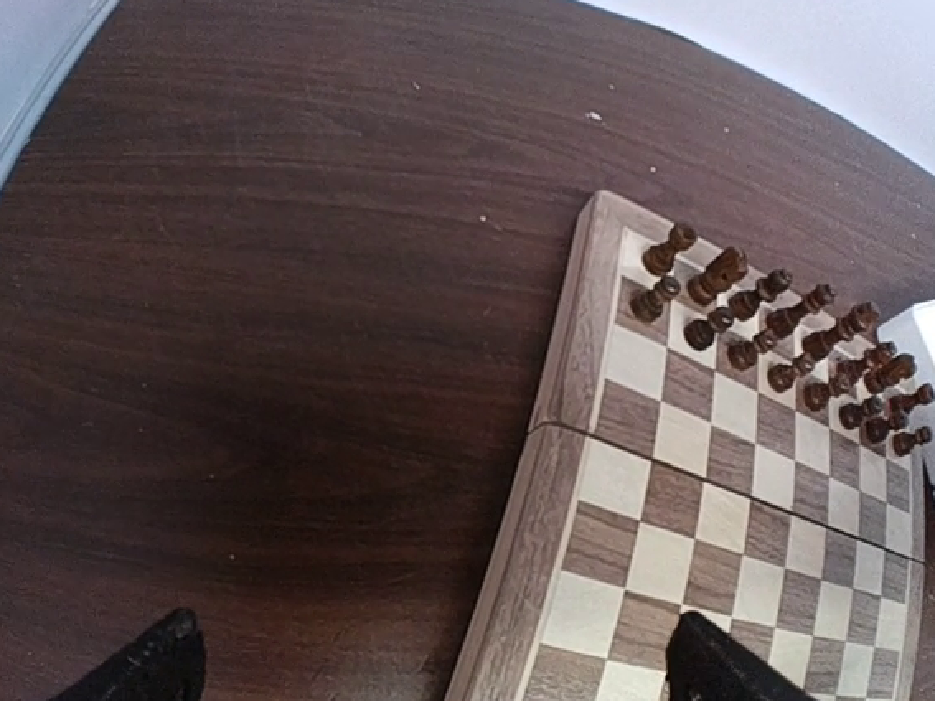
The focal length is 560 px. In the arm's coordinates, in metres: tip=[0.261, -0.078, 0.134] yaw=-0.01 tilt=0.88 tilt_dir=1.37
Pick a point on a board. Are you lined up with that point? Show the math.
Board: at (678, 487)
Going straight down, the gripper lands at: (368, 624)
Offset right in the picture ≈ 0.131 m
Offset up in the picture ≈ 0.055 m
Picture right, in the arm's axes = (cos(yaw), sin(yaw)) = (cos(-0.01), sin(-0.01)) = (1.000, -0.010)
Picture up, in the arm's axes = (-sin(yaw), cos(yaw)) = (0.010, 1.000)
Move = offset right × picture right + offset up × picture up = 0.131 × (1.000, -0.010) + 0.055 × (0.010, 1.000) = (0.132, 0.054) m
New position = tip + move = (0.261, -0.078) + (0.132, 0.054) = (0.393, -0.024) m
Length of the move = √(0.132² + 0.054²) = 0.143 m
Lined up (within 0.02 m)? 0.143 ≥ 0.02, so no
